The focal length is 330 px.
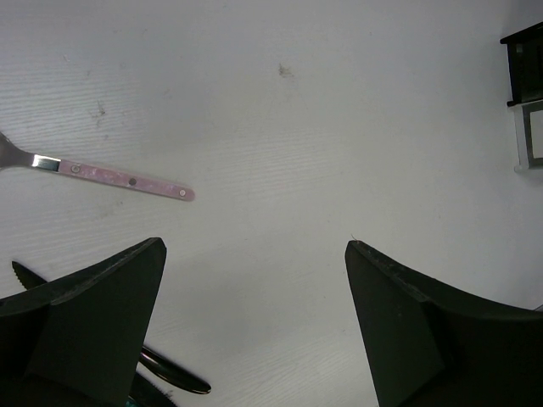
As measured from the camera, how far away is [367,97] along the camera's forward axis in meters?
0.416

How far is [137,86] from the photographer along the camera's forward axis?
30.2cm

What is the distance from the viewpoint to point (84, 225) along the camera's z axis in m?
0.287

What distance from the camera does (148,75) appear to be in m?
0.306

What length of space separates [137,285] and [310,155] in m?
0.294

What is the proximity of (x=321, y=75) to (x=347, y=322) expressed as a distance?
0.985ft

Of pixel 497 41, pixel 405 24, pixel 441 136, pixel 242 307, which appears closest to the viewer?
pixel 242 307

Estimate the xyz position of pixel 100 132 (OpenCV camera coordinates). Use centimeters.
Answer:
(-14.8, -6.7, 29.1)

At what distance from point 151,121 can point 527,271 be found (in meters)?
0.654

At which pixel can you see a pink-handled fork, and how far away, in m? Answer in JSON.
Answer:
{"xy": [127, 180], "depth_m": 0.301}

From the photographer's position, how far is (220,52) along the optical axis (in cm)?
33.4

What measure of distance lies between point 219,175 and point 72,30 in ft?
0.577

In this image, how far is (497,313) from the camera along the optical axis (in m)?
0.066

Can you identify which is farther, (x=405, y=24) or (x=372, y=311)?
(x=405, y=24)

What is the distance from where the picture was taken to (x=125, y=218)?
302mm

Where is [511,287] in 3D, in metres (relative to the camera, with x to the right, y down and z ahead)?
(0.413, 0.135, 0.557)

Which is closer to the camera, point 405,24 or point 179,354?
point 179,354

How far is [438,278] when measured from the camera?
0.480m
